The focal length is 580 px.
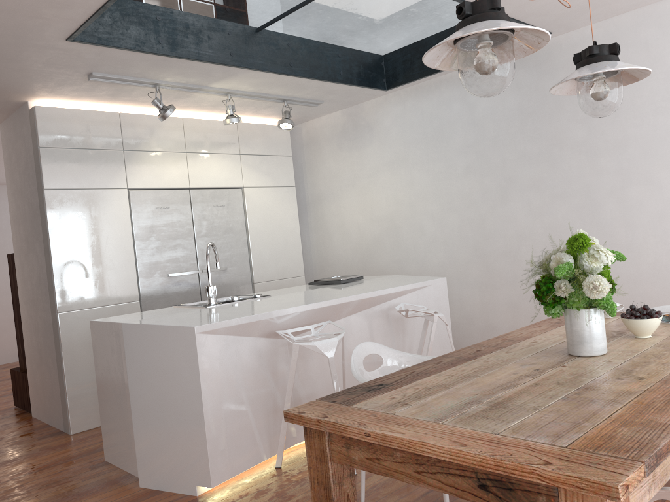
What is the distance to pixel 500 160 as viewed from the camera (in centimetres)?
449

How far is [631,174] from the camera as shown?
12.5 ft

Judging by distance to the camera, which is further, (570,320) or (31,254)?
(31,254)

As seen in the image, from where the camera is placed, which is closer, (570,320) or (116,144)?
(570,320)

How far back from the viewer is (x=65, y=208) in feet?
14.3

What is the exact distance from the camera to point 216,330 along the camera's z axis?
2.99m

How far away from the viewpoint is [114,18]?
3.43 metres

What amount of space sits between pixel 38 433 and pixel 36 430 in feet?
0.39

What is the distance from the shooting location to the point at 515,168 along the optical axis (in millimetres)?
4414

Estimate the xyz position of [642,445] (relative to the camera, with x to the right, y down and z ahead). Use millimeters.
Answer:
(639, 404, 1204)

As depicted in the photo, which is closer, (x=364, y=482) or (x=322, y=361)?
(x=364, y=482)

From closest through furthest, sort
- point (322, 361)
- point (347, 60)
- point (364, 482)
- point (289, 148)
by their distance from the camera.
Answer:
1. point (364, 482)
2. point (322, 361)
3. point (347, 60)
4. point (289, 148)

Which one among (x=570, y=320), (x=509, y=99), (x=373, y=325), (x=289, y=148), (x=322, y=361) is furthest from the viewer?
(x=289, y=148)

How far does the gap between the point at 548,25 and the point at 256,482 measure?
3.38 meters

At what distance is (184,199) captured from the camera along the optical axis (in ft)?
16.6

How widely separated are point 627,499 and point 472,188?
12.2 ft

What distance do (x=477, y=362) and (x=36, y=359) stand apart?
3.99 metres

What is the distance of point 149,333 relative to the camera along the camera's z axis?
305 cm

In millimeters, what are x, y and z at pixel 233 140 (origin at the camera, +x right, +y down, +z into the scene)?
(-950, -1029, 5416)

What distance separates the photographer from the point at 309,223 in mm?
6186

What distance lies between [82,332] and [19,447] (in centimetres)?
89

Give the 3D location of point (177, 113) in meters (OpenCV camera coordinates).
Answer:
(-1.40, -1.23, 5.17)

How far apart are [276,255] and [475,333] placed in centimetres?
205
